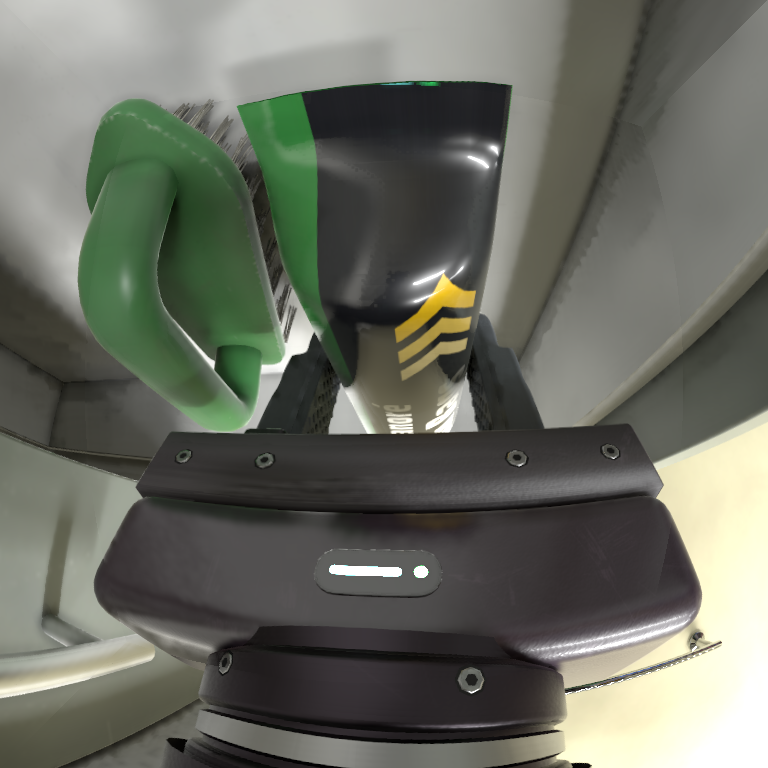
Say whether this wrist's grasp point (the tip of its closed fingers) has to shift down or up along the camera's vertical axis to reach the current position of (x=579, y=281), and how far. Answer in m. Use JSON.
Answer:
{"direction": "up", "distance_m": 0.028}

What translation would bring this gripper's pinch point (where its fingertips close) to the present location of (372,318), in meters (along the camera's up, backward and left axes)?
(-0.008, 0.088, 0.011)

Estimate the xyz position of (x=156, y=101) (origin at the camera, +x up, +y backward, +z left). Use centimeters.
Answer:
(10.0, -9.2, 8.1)

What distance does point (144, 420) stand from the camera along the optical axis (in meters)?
0.306

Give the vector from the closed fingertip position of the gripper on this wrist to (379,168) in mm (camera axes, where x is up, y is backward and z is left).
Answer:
(22, 95, 9)

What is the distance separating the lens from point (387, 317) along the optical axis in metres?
0.074

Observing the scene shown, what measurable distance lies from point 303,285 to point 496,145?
49mm

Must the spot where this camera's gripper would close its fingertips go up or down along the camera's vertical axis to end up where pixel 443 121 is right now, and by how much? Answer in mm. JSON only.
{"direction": "up", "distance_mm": 29}

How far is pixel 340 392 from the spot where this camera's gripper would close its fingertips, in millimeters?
144

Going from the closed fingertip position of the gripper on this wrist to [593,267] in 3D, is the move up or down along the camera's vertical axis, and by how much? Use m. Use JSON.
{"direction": "up", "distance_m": 0.030}

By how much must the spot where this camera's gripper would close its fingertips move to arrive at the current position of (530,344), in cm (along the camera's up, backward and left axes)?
(0.7, -8.8, -9.3)

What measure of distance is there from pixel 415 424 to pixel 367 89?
11.1cm

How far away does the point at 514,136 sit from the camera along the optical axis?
113mm

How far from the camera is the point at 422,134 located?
0.063 metres

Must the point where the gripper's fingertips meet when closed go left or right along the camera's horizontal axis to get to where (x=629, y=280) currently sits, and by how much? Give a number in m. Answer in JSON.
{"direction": "right", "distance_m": 0.080}

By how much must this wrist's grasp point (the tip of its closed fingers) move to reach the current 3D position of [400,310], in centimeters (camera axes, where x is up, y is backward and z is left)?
(-0.6, 9.0, 0.5)

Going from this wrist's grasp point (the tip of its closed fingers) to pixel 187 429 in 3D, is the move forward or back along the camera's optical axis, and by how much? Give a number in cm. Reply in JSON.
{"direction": "forward", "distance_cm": 13.6}

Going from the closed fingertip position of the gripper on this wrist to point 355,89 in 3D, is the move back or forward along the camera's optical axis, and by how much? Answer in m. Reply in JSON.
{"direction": "back", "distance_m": 0.108}

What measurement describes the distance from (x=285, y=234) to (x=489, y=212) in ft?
0.139

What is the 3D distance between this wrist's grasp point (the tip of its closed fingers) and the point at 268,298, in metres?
0.061
